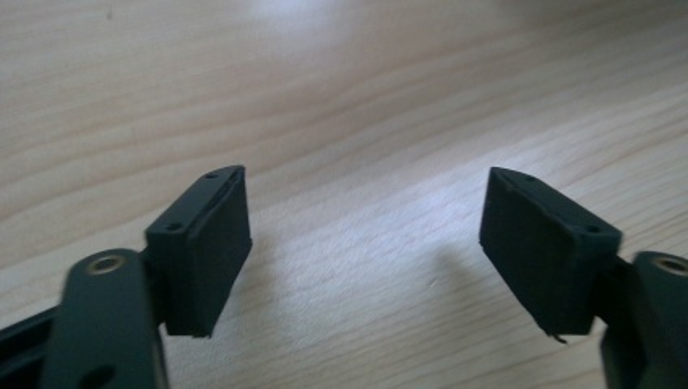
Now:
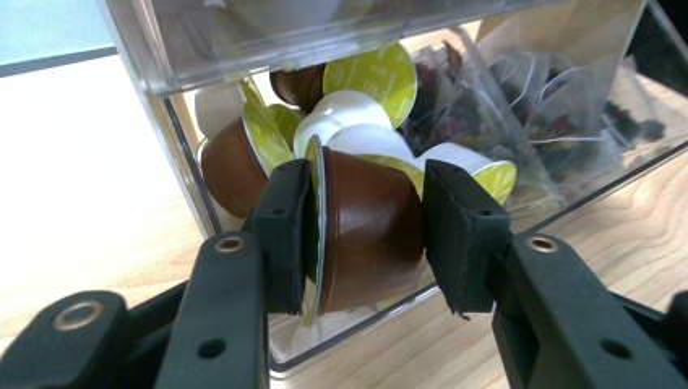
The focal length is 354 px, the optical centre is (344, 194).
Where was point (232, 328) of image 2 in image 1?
on the gripper
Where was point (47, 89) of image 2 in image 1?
out of view
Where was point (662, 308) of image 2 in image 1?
out of view
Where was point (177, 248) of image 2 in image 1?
out of view
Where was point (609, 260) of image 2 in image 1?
out of view
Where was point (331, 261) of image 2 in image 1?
moved
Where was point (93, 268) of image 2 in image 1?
out of view
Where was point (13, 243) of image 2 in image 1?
out of view
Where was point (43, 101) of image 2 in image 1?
out of view
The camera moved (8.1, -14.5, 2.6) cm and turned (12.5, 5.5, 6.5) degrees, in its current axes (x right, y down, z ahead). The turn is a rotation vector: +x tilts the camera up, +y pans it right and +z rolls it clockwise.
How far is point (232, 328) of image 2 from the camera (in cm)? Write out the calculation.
Same point in image 1: it moves with the camera, so can't triangulate
Depth ≈ 5.4 cm
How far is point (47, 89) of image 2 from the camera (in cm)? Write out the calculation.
Same point in image 1: out of view, so can't triangulate
Depth ≈ 30.8 cm
